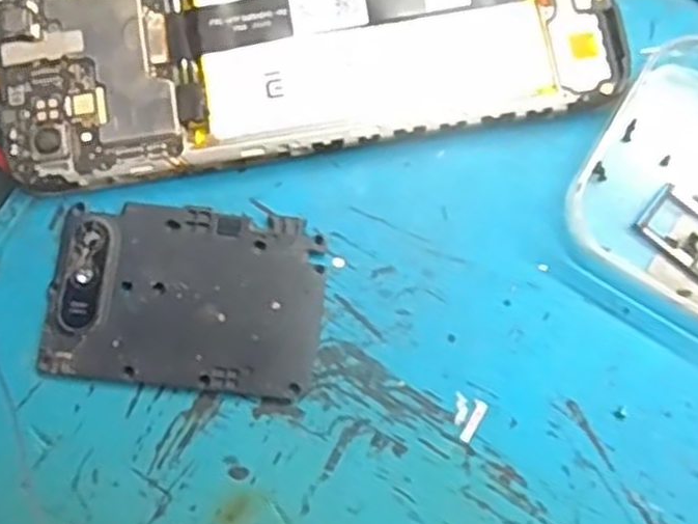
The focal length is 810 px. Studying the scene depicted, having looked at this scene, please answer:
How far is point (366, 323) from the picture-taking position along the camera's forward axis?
0.21 meters

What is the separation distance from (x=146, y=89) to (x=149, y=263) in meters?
0.04

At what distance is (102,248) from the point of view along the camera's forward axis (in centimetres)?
20.4

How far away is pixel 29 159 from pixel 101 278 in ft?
0.12

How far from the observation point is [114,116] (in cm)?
20.3

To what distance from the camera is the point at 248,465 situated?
0.668 feet

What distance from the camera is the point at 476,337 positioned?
208mm

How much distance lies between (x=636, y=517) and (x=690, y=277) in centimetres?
6.0

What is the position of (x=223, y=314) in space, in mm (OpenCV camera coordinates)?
(-31, 13, 205)

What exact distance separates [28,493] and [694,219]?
0.588ft

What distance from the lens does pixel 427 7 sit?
20.4cm

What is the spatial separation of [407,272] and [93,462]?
0.09m

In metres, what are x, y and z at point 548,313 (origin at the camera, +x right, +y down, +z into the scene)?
(0.051, 0.013, 0.210)

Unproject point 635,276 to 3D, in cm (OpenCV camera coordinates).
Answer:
(7.3, 0.3, 21.0)

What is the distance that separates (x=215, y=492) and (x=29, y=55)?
12.0 centimetres

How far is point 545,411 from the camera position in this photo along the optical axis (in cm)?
20.7

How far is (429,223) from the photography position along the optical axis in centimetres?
21.2

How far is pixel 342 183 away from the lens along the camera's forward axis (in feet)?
0.70
